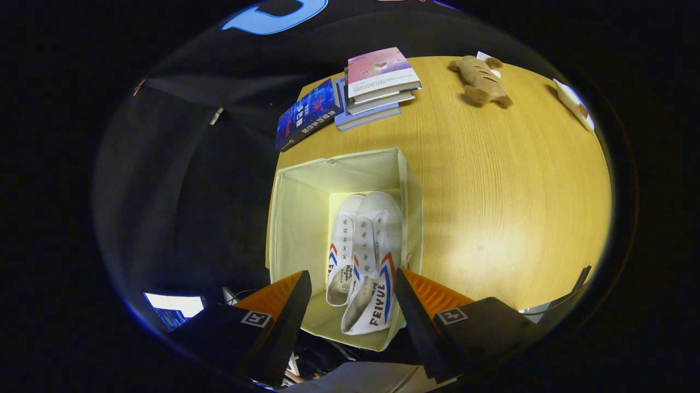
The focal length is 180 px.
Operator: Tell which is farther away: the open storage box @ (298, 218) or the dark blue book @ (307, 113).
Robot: The dark blue book
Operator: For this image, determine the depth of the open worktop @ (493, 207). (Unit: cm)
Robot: 25.4 cm
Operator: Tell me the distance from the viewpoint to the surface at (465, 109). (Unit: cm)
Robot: 29.4 cm
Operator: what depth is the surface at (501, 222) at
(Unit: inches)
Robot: 9.5 in
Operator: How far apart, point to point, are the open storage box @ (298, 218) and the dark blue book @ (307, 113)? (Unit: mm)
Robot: 351 mm
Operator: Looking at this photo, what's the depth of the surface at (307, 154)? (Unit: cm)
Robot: 48.7 cm
